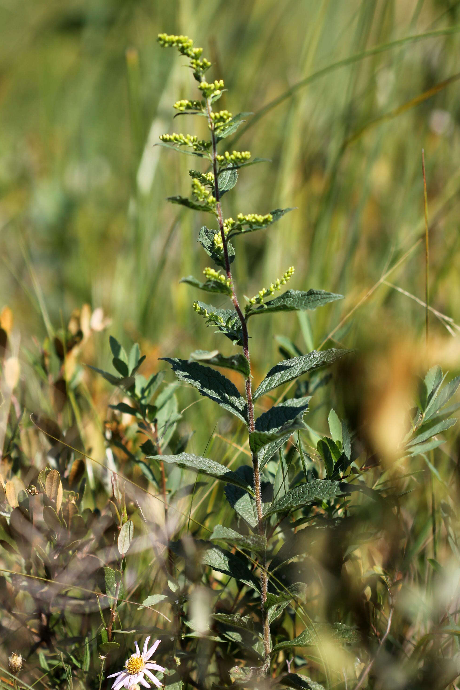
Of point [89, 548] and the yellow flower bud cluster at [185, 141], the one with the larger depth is point [89, 548].
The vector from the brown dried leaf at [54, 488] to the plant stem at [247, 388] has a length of 16.5 cm.
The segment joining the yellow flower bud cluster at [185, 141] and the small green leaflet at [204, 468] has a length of 20.3 cm.
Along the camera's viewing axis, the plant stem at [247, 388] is 54.9 cm out.
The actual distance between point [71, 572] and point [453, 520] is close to 28.9 cm.
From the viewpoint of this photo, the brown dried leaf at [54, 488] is 60.9 cm away.
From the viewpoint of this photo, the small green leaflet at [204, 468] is 54.1 cm away.
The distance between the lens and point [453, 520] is 66.1 cm.
